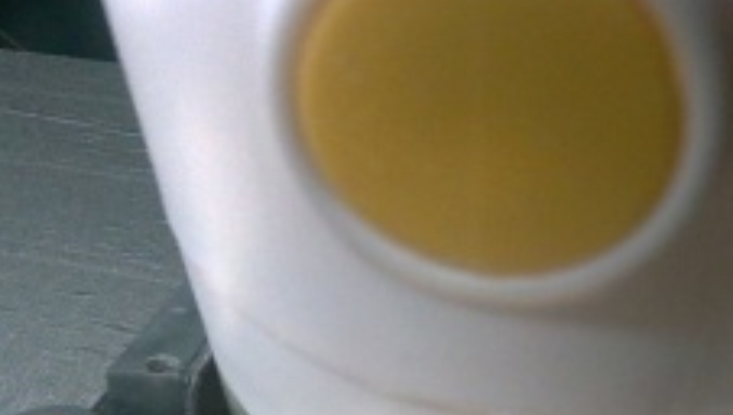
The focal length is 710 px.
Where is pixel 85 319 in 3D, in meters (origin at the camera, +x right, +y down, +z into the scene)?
(-0.087, 0.035, 0.226)

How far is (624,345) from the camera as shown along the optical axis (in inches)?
1.79

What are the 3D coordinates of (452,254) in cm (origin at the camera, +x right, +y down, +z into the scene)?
(0.5, 0.3, 4.3)

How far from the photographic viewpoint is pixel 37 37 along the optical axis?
1.740 metres

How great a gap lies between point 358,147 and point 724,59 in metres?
0.020

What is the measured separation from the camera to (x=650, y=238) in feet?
0.131

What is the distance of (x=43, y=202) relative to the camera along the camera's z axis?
0.919 ft

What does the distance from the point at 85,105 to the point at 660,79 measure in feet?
1.125

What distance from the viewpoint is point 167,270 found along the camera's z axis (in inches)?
9.55

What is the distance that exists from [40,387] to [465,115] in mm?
200

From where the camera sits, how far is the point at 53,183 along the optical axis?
291mm

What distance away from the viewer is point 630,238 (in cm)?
4.0

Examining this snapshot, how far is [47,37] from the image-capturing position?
1.737 m

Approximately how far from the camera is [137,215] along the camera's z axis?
0.888 ft

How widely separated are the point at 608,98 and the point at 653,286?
0.013 metres

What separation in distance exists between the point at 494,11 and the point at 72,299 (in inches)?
8.92

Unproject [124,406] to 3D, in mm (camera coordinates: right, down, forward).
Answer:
(-24, 20, 71)
